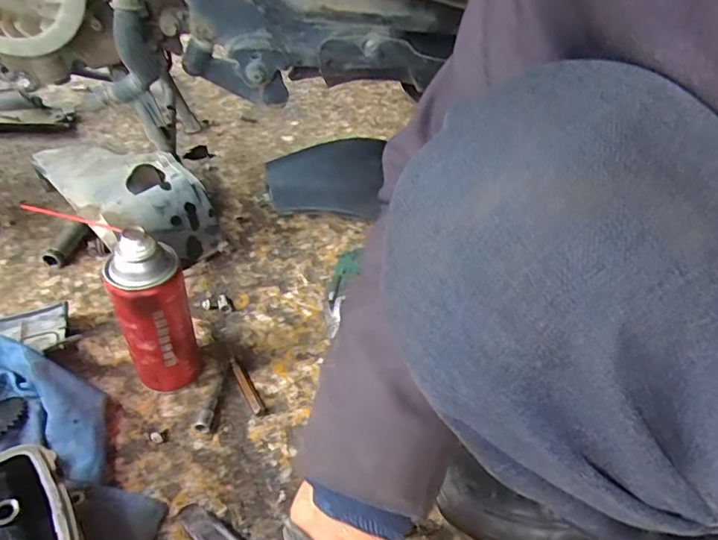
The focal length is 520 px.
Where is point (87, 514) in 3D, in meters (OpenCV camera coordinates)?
(-0.213, 0.191, 0.410)

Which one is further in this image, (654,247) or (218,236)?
(218,236)

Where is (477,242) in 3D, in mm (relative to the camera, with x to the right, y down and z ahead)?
(32, -7, 140)

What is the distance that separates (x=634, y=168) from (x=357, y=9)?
1.523 feet

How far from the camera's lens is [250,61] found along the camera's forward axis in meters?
0.508

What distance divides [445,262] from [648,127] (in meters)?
0.061

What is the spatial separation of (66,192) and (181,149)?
24.4 centimetres

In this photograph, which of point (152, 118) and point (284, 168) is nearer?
point (152, 118)

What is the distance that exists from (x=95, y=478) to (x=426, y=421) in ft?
1.015

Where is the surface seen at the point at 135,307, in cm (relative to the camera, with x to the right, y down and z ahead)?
(-17.9, 3.0, 42.0)

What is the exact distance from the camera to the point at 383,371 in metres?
0.280

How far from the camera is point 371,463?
0.862 ft

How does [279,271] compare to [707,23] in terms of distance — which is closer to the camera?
[707,23]

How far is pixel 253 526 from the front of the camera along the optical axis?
426 millimetres

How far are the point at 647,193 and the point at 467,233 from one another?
4.4 cm

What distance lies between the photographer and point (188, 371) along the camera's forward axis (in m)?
0.505

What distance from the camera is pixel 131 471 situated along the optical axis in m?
0.450

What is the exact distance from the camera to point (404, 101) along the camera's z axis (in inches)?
40.66

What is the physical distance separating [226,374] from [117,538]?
0.559 feet

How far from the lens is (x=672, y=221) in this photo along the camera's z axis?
11.9 cm

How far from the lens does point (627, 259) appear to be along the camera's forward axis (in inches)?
4.69

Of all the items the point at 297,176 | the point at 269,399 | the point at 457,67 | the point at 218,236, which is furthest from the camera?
the point at 297,176

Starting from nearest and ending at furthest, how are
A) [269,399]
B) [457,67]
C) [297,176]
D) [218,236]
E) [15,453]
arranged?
1. [457,67]
2. [15,453]
3. [269,399]
4. [218,236]
5. [297,176]
